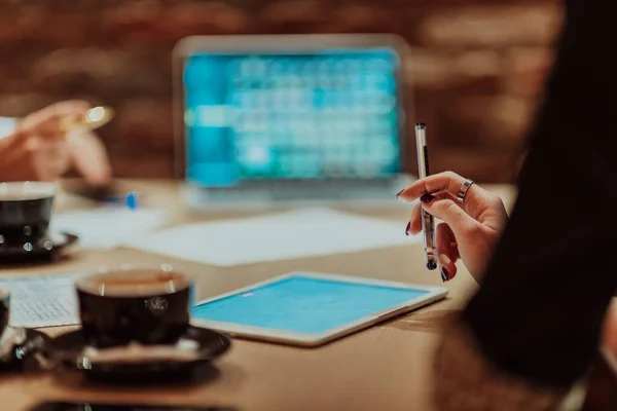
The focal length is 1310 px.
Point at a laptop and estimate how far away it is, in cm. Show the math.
Pixel: (291, 117)
Edges: (176, 121), (404, 115)
Size in the image = sqrt((404 - 176)^2 + (121 - 115)^2) = 228 px
Actual size ≈ 34.7 cm
Distance = focal length * actual size / size in the image = 1310 * 34.7 / 228 = 199.4 cm
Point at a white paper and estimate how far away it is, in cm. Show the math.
Pixel: (275, 237)
Edges: (131, 246), (419, 237)
Size in the image = sqrt((419 - 131)^2 + (246 - 237)^2) = 288 px
Actual size ≈ 33.3 cm
Distance = focal length * actual size / size in the image = 1310 * 33.3 / 288 = 151.5 cm
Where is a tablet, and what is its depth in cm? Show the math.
Pixel: (310, 307)
Edges: (192, 318), (445, 293)
Size in the image = sqrt((445 - 192)^2 + (318 - 293)^2) = 254 px
Actual size ≈ 22.4 cm
Distance = focal length * actual size / size in the image = 1310 * 22.4 / 254 = 115.5 cm
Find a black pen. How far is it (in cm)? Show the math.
Pixel: (425, 215)
Edges: (420, 122), (432, 269)
Size in the image = sqrt((432 - 420)^2 + (269 - 122)^2) = 147 px
Actual size ≈ 13.9 cm
Distance = focal length * actual size / size in the image = 1310 * 13.9 / 147 = 123.9 cm
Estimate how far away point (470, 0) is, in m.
2.455
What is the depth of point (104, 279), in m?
1.017
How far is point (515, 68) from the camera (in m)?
2.481
